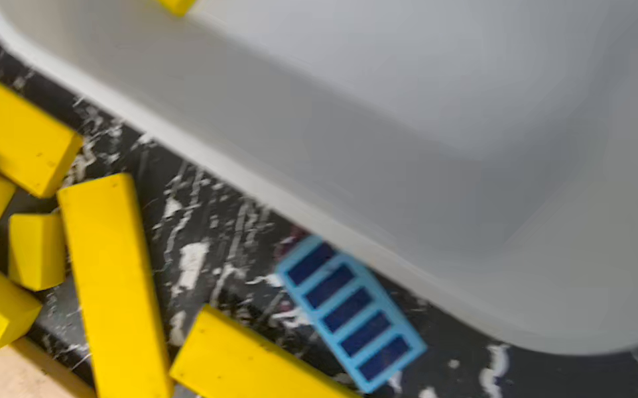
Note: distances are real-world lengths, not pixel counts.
pixel (121, 274) distance from pixel (633, 320): 16 centimetres.
pixel (276, 347) depth value: 19 centimetres.
more distant: pixel (633, 320) or pixel (237, 89): Pixel (237, 89).
foreground pick, pixel (305, 208) vs pixel (234, 257): Pixel (305, 208).
depth reading for pixel (207, 228): 19 centimetres.
pixel (121, 274) z distance from camera: 17 centimetres.
measured distance pixel (234, 257) to pixel (305, 208): 7 centimetres.
